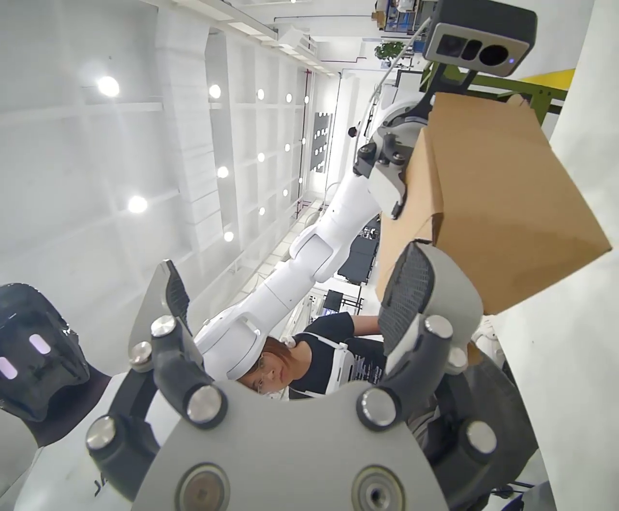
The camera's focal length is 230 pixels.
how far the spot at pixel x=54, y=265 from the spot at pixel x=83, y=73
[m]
2.56 m.
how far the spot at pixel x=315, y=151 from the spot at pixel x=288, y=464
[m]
7.81 m.
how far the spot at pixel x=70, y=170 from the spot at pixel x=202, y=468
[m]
4.26 m.
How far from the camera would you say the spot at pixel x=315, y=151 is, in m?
7.19 m.
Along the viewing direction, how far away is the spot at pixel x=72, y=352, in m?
0.38 m.
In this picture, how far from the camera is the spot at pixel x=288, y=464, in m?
0.05 m.
